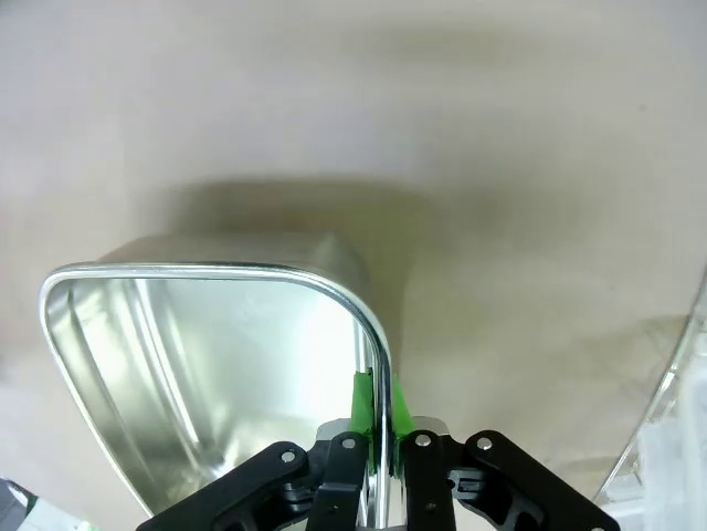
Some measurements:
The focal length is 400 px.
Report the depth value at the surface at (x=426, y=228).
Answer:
17.0 cm
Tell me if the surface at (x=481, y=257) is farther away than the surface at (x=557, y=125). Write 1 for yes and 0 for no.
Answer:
1
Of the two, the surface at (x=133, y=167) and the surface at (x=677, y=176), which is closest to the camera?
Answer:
the surface at (x=677, y=176)
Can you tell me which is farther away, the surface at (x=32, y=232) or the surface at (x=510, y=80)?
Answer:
the surface at (x=32, y=232)
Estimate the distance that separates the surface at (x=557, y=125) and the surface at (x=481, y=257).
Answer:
6.7 cm
